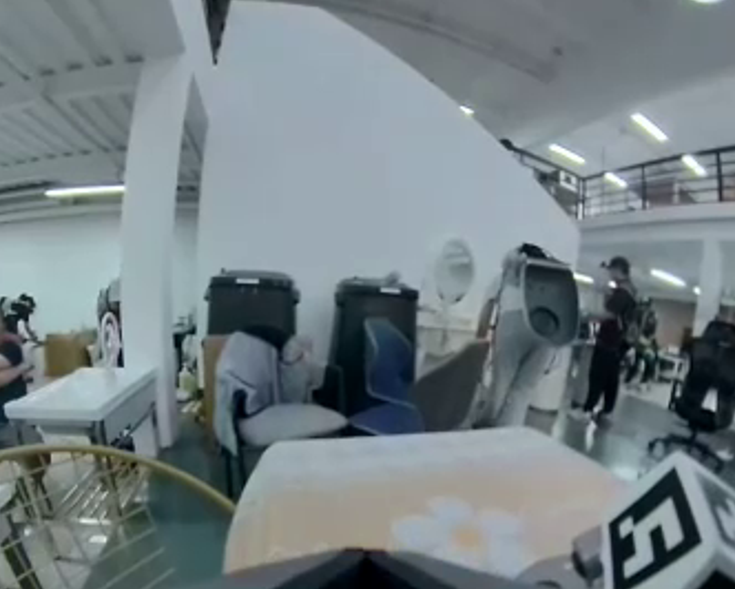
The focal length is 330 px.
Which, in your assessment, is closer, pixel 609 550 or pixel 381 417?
pixel 609 550

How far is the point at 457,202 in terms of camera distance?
10.694 ft

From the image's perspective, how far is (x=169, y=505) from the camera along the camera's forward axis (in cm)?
119.2

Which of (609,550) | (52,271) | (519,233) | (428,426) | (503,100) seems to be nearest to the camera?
(609,550)

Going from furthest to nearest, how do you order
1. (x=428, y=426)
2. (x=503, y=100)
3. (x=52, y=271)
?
1. (x=503, y=100)
2. (x=52, y=271)
3. (x=428, y=426)

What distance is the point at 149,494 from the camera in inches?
49.34

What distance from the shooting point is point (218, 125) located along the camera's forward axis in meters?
2.578

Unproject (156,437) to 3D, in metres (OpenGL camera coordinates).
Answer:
(-1.258, -0.782, -1.624)

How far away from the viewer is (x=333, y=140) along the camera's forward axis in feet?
9.330

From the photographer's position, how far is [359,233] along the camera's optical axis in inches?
114.77

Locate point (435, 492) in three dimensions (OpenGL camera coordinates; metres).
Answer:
(0.105, -0.289, -0.430)

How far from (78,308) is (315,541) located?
5.727 meters

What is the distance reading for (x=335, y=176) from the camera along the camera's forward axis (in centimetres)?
285.2

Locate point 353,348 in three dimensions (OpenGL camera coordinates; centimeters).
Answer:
(-9.2, -34.2, -211.1)

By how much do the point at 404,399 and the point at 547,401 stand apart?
225.6 cm

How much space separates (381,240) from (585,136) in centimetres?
715.0

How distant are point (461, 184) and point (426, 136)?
56.5 cm

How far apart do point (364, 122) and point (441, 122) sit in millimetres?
787

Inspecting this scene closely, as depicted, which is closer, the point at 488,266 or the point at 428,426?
the point at 428,426

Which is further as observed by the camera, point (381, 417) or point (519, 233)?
point (519, 233)

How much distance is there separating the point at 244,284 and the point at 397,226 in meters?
1.576

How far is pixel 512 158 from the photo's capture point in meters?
3.480

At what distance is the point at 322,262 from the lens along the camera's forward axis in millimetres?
2802
